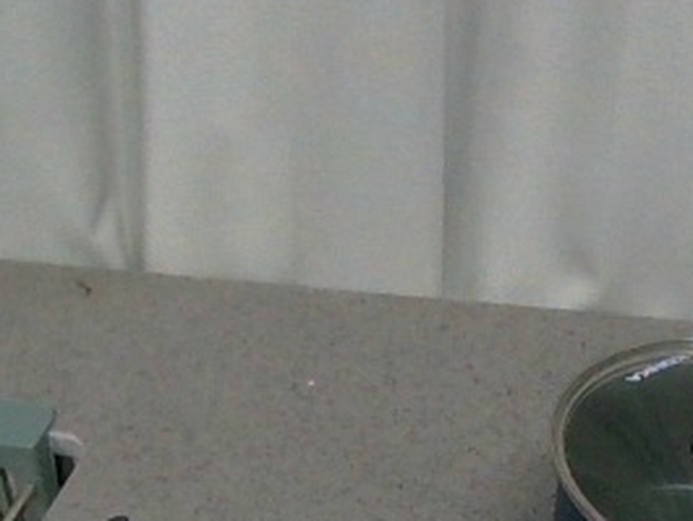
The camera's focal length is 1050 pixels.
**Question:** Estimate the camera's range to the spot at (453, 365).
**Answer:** About 641 mm

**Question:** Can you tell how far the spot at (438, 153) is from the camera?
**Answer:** About 665 mm

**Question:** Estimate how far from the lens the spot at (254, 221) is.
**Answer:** About 716 mm

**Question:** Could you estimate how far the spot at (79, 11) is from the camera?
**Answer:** About 676 mm

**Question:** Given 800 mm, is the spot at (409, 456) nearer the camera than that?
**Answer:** Yes

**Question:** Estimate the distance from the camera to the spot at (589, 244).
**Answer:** About 679 mm

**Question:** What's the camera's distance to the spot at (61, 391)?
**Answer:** About 628 mm

